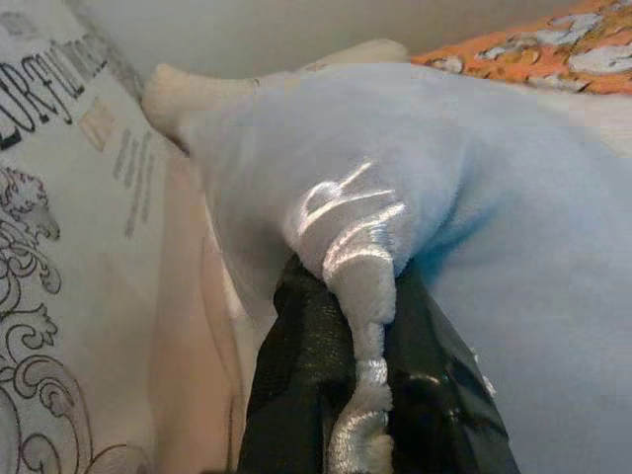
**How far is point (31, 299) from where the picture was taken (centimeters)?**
23.5 cm

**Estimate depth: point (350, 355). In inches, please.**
2.4 in

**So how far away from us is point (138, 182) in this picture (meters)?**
0.568 m

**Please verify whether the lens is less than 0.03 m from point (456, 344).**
nope

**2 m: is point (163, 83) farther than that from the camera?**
nope

